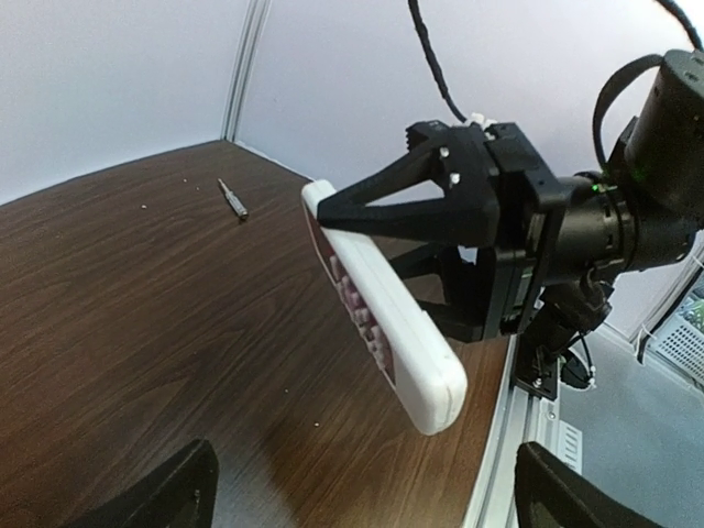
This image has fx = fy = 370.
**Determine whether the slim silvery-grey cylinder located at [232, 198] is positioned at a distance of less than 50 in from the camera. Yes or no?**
yes

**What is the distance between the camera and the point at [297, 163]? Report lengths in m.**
about 0.780 m

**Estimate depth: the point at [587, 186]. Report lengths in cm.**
about 15.6 cm

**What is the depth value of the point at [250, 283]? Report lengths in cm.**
about 42.2 cm

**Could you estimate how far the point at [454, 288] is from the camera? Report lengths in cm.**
about 20.2 cm

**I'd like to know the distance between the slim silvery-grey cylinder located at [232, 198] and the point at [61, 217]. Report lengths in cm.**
about 26.8 cm

